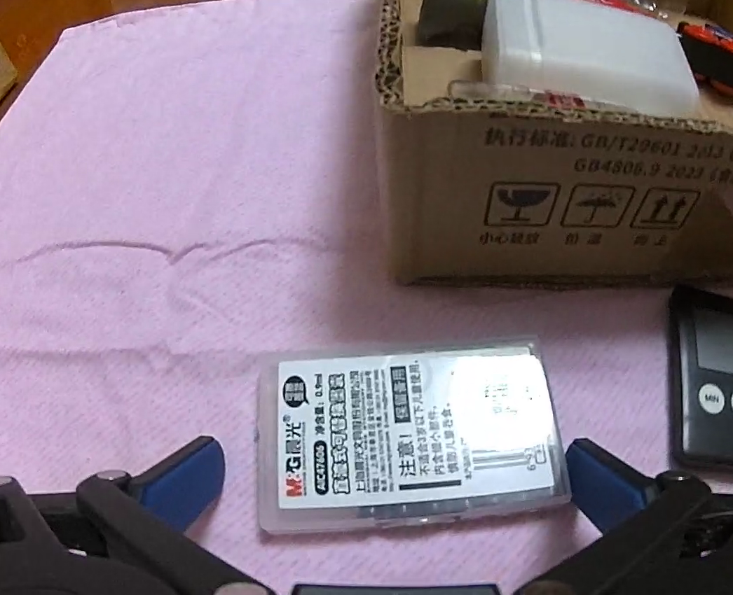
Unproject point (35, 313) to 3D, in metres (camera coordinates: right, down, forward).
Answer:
(-0.134, 0.005, 0.180)

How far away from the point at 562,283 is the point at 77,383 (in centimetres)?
17.6

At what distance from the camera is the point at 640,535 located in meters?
0.069

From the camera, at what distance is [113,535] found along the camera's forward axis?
0.076m

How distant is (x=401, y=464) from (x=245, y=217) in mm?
114

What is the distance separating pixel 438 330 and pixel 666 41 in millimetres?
154

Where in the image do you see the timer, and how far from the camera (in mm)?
(731,381), 147 mm

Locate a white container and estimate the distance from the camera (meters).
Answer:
(584, 52), 0.167 meters

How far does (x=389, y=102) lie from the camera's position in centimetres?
11.9

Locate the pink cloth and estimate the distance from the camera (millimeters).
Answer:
(135, 241), 197 millimeters

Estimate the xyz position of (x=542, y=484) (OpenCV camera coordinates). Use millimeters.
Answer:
(49, 53, 135)

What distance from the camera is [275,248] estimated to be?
0.192m

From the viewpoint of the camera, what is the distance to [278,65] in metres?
0.260

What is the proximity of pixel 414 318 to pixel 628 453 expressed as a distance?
0.273 ft

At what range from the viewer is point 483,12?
0.219 metres

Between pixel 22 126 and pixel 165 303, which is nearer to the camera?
pixel 165 303

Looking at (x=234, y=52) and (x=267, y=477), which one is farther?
(x=234, y=52)

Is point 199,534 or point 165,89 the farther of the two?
point 165,89

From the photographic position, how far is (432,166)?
132mm

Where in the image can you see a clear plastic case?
[412,437]

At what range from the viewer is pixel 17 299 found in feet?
0.606

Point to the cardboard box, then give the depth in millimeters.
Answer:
[647,199], 138 millimeters
